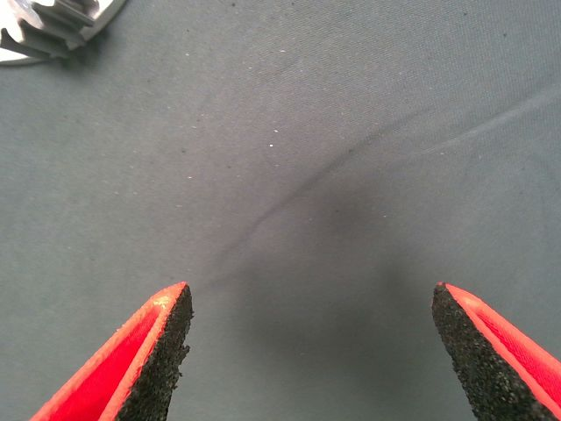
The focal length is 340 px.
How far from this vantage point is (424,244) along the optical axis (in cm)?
16.6

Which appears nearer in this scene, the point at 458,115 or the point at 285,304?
the point at 458,115

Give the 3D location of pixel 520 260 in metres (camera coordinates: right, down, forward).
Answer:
(0.121, 0.022, 0.169)

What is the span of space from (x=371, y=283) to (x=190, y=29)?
0.144 meters

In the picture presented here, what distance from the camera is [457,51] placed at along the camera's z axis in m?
0.145

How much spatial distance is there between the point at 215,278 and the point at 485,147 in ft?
0.469

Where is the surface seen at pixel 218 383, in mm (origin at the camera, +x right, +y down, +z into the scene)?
(-34, 90, 183)

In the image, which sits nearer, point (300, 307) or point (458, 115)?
point (458, 115)

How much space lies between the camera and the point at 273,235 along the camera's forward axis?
0.537 feet

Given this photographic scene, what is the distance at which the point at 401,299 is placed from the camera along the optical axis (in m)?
0.173

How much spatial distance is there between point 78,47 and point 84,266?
100mm

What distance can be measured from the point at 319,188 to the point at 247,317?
7.6 cm

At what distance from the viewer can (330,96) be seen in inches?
5.86

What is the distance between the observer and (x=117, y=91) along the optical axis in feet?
0.480

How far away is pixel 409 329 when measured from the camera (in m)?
0.177

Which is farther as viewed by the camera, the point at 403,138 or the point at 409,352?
the point at 409,352

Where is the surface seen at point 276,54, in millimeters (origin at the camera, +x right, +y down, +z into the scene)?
(-2, -70, 144)

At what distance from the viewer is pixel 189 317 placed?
0.096 m

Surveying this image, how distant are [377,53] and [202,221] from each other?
0.357 feet

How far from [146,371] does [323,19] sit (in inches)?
5.66

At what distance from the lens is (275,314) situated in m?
0.174
